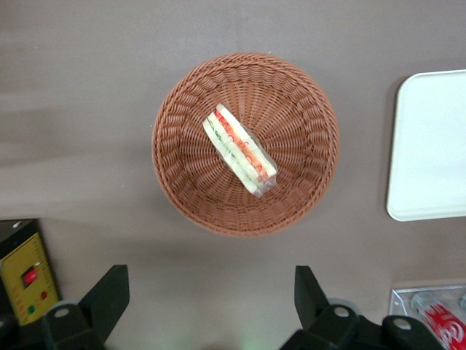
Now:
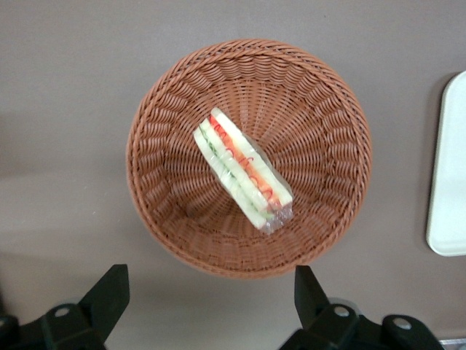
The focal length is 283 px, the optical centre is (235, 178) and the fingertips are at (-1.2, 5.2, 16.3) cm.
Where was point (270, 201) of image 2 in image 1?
[260, 173]
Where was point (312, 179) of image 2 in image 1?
[295, 159]
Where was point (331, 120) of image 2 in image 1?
[309, 113]
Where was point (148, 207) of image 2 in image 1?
[168, 180]
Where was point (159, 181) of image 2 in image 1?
[175, 160]
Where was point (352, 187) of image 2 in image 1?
[325, 166]
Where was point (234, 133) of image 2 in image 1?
[234, 124]
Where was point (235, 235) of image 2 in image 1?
[234, 204]
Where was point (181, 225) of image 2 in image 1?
[192, 195]
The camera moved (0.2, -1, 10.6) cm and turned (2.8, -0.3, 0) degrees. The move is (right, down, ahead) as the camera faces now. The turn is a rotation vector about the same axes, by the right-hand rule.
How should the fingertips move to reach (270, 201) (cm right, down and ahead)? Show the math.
Same point in image 1: (260, 173)
Lens distortion: small
Corrected for the turn = (260, 173) rotated by (-2.8, 0.3, 0) degrees = (262, 187)
Disparity in y = 187 - 201 = -14 px
Pixels from centre = 187 - 178 = 9 px
Depth = (focal length * move down - pixels from centre * move ahead) / disparity = (283 * (-1) - 9 * 10.6) / (-14) = (-283 - 95.4) / (-14) = -378.4 / (-14) = 27.0 cm
Right of the camera = (x - centre x) * depth / focal length = (270 - 235) * 27.0 / 283 = 3.3 cm
Down from the camera = (y - centre y) * depth / focal length = (201 - 178) * 27.0 / 283 = 2.2 cm
From the fingertips = (right, down, depth) - fingertips = (3.3, 2.2, 27.0) - (-1.2, 5.2, 16.3) = (4.5, -3.0, 10.7) cm
Between the fingers? no
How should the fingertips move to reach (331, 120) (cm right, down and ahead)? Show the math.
Same point in image 1: (309, 113)
Lens distortion: small
Corrected for the turn = (309, 113) rotated by (-2.8, 0.3, 0) degrees = (310, 127)
Disparity in x = 310 - 331 = -21 px
Pixels from centre = 310 - 235 = 75 px
Depth = (focal length * move right - pixels from centre * move ahead) / disparity = (283 * 0.2 - 75 * 10.6) / (-21) = (56.6 - 795) / (-21) = -738.4 / (-21) = 35.2 cm
Right of the camera = (x - centre x) * depth / focal length = (331 - 235) * 35.2 / 283 = 11.9 cm
Down from the camera = (y - centre y) * depth / focal length = (120 - 178) * 35.2 / 283 = -7.2 cm
From the fingertips = (right, down, depth) - fingertips = (11.9, -7.2, 35.2) - (-1.2, 5.2, 16.3) = (13.1, -12.4, 18.9) cm
Between the fingers? no
